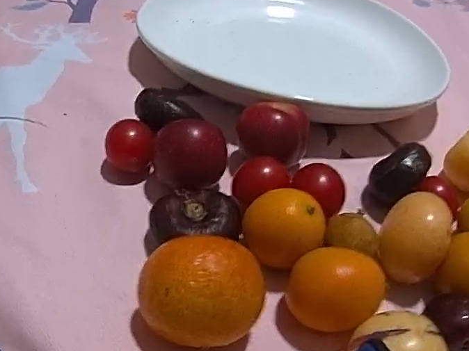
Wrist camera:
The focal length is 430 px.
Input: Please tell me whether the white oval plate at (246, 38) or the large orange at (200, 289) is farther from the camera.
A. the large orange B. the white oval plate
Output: B
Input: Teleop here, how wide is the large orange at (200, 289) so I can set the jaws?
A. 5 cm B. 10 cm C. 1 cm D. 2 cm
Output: A
